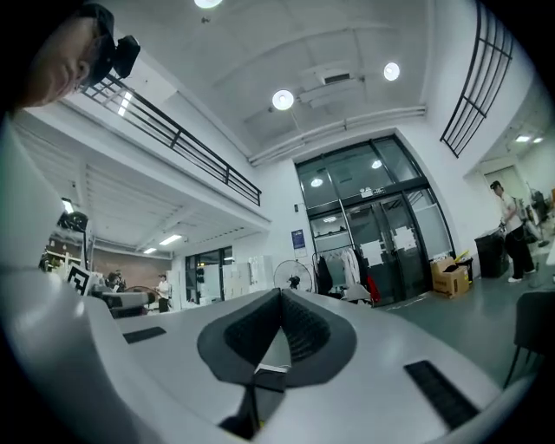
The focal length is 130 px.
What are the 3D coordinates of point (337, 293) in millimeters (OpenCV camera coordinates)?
(1432, 1765, 2914)

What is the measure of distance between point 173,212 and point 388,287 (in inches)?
213.50

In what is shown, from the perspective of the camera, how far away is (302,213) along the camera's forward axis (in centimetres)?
351.9

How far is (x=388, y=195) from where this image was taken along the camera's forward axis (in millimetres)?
2969

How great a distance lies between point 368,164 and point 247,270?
4.804 metres

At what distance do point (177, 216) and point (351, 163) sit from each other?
5067 millimetres

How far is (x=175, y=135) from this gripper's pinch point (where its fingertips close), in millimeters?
2990

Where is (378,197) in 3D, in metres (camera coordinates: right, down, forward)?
(2.670, -0.723, 3.056)

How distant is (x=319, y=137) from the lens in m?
3.760

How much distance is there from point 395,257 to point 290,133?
539.1 cm

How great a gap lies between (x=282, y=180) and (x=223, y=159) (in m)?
1.891

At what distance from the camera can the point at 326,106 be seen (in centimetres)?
351.4

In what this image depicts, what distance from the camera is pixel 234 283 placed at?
3256 mm

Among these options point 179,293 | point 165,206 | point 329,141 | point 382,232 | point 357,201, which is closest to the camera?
point 165,206

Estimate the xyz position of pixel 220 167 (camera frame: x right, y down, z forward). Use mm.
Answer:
(-1389, -1289, 2720)

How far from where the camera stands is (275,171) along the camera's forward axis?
431.2 centimetres

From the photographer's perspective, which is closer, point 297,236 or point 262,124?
point 297,236

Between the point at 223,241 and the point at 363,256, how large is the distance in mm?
4395

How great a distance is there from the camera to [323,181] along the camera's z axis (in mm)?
3907

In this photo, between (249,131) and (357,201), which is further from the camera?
(249,131)

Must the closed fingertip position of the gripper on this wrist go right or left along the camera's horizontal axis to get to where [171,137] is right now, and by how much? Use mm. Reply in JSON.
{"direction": "left", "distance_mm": 2025}

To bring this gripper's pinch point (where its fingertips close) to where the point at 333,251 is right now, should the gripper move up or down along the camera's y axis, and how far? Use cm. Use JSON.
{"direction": "down", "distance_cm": 62.4}

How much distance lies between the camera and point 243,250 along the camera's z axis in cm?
393.7

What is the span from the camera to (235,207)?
8.598 ft

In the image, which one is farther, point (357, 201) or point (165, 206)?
point (357, 201)

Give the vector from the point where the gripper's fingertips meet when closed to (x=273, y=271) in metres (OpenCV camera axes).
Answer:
(-0.192, 1.256, 3.304)

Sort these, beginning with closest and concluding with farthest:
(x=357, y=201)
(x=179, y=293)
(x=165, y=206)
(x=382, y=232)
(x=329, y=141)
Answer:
(x=165, y=206), (x=382, y=232), (x=357, y=201), (x=329, y=141), (x=179, y=293)
